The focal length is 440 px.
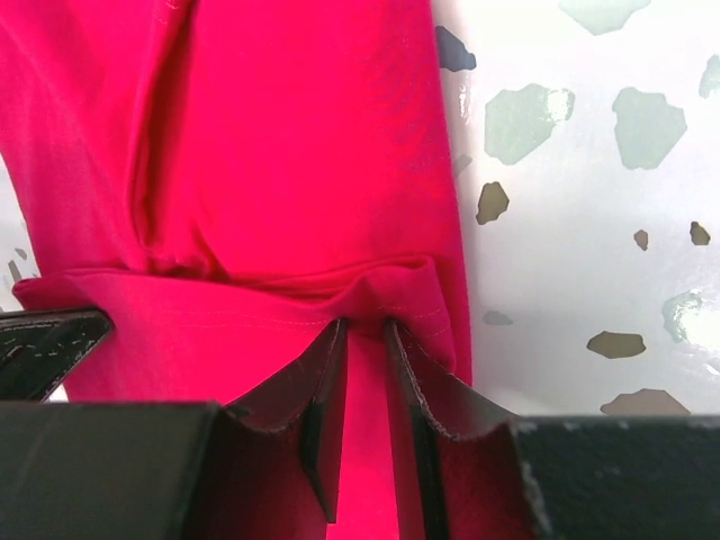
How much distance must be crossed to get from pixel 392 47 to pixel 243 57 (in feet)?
0.167

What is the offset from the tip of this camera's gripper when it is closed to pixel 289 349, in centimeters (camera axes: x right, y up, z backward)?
(-3.0, -1.0, -2.4)

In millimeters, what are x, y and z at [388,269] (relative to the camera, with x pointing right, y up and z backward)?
(6, 2, -136)

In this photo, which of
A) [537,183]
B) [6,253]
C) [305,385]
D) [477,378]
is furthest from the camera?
[6,253]

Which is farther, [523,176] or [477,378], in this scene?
[477,378]

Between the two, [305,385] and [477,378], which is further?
[477,378]

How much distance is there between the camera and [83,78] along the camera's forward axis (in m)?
0.179

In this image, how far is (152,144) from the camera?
0.558ft

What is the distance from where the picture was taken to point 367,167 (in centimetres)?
13.3

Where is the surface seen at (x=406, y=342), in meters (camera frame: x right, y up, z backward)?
(0.010, -0.018, -0.119)

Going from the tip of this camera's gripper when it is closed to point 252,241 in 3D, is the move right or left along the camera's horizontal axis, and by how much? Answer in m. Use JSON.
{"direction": "left", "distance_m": 0.041}

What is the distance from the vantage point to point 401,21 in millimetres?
116

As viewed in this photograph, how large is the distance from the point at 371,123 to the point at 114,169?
0.120 metres

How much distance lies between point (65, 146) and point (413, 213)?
0.176 m

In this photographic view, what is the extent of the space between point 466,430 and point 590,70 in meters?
0.101

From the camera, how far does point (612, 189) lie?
0.111m

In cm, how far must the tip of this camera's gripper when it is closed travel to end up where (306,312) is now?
2.2

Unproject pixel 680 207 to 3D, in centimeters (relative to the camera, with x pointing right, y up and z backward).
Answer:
(7.5, 1.7, -10.5)

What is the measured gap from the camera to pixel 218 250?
16.7cm

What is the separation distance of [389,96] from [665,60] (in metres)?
0.066

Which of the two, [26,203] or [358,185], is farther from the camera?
[26,203]

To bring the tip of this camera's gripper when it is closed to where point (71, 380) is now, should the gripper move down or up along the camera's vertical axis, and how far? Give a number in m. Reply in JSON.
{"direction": "down", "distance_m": 0.041}

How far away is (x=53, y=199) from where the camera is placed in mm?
220

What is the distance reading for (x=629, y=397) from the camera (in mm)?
125

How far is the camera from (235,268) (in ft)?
0.548

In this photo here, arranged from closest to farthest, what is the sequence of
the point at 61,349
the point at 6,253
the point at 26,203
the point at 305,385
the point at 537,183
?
the point at 305,385 → the point at 537,183 → the point at 61,349 → the point at 26,203 → the point at 6,253

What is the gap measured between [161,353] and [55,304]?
0.073m
